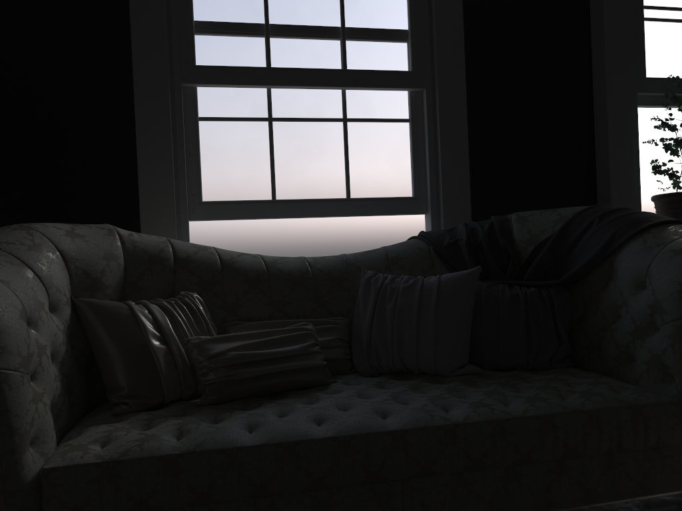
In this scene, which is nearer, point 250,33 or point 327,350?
point 327,350

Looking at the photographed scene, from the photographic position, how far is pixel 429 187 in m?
3.42

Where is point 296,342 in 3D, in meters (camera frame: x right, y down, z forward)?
(-0.17, 0.29, 2.28)

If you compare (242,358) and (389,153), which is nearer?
(242,358)

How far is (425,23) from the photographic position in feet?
11.2

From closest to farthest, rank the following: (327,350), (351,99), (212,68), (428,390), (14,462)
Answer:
(14,462) → (428,390) → (327,350) → (212,68) → (351,99)

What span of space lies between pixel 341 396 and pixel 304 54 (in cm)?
205

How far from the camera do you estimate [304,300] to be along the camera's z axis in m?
2.66

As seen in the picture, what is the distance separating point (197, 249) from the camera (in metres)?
2.66

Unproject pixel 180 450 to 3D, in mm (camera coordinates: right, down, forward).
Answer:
(-452, 516, 1659)

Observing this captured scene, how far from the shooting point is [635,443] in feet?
6.33

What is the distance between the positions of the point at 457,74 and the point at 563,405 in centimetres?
217

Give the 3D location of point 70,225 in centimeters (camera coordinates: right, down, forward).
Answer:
(-109, -17, 237)

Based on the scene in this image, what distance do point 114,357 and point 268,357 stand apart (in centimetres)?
53

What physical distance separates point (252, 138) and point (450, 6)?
138 centimetres

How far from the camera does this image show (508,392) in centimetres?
204

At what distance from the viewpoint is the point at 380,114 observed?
3.43 m

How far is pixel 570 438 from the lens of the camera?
1.87 metres

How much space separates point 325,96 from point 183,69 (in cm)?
78

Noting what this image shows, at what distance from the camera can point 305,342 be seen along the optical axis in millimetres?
2297

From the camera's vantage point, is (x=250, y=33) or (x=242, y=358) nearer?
(x=242, y=358)

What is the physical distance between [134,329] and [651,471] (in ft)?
5.97

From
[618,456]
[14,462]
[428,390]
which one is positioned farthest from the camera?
[428,390]
